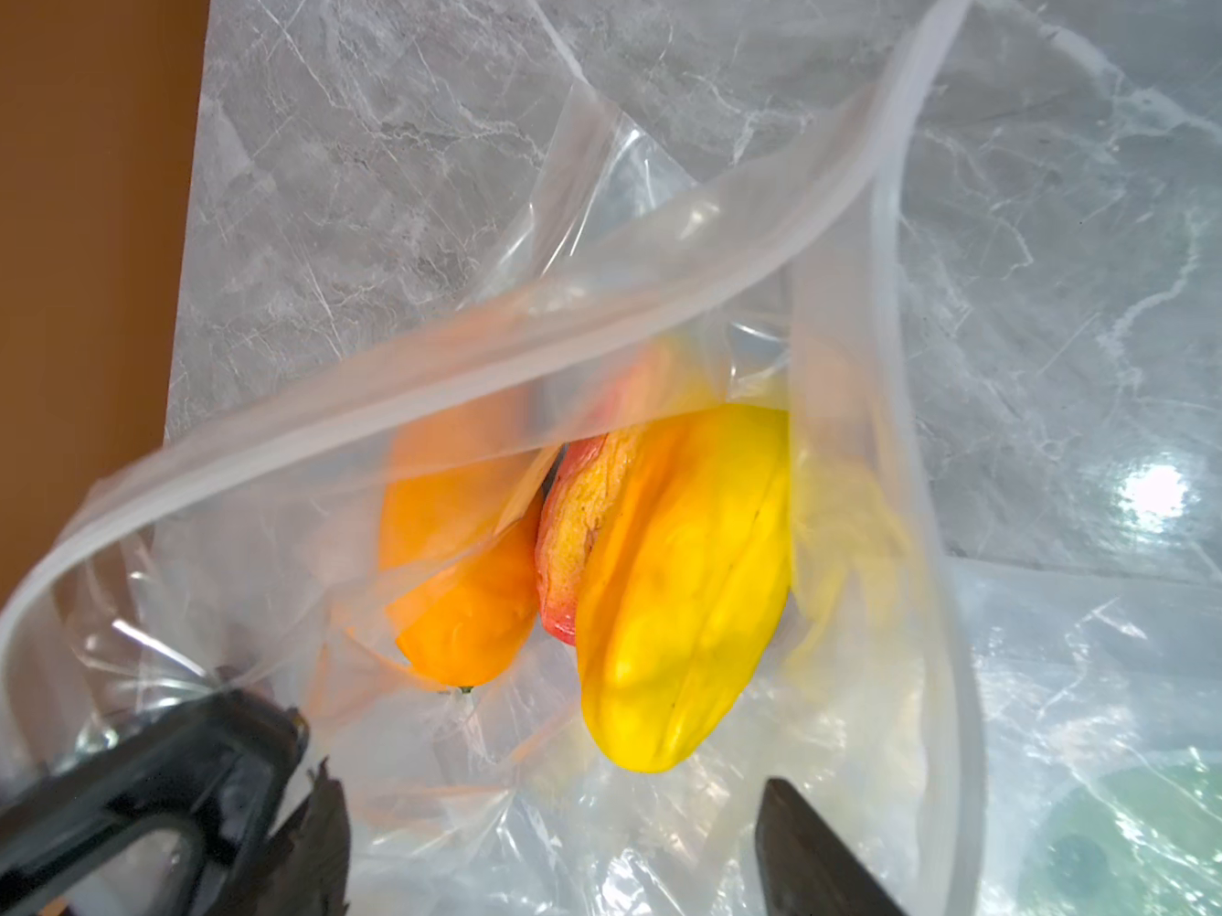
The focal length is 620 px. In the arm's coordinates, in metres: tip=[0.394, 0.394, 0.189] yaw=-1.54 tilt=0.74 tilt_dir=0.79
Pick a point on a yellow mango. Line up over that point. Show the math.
Yellow mango: at (684, 582)
Going straight down, the gripper lands at: (740, 667)
Gap right in the picture ≈ -0.012 m
Gap up in the picture ≈ 0.023 m
Picture right, in the arm's axes = (cos(yaw), sin(yaw)) = (cos(-1.54), sin(-1.54)) = (0.031, -1.000)
Picture up, in the arm's axes = (-sin(yaw), cos(yaw)) = (1.000, 0.031)
Move = gap right * picture right + gap up * picture up = -0.012 * (0.031, -1.000) + 0.023 * (1.000, 0.031) = (0.023, 0.013) m
Target = tip + move = (0.394, 0.394) + (0.023, 0.013) = (0.417, 0.407) m
Distance to move = sqrt(0.023^2 + 0.013^2) = 0.026 m
Lined up before moving (within 0.02 m)? 0.026 >= 0.02, so no
